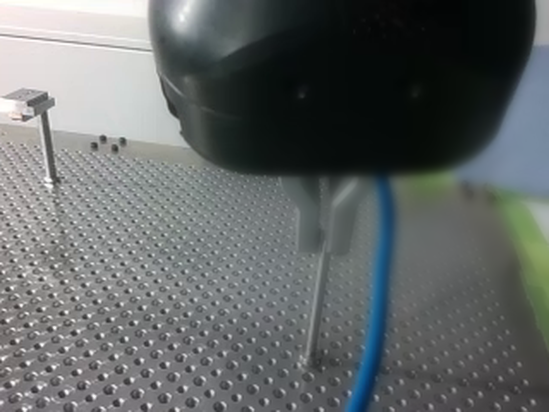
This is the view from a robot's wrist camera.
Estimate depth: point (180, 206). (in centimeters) 61.9 cm from the camera.
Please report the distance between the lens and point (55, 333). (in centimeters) 41.9 cm or so.
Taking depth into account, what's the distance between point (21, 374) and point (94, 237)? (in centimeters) They're about 19.1 cm apart.
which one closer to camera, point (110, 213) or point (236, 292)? Point (236, 292) is nearer the lens.
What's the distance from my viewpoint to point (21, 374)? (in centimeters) That's 38.0 cm.
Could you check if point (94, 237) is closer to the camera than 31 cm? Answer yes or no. No.
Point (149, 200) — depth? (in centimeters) Maybe 63.1 cm.
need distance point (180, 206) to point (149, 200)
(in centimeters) Somewhere around 4.1 cm.
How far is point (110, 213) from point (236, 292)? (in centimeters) 20.0 cm
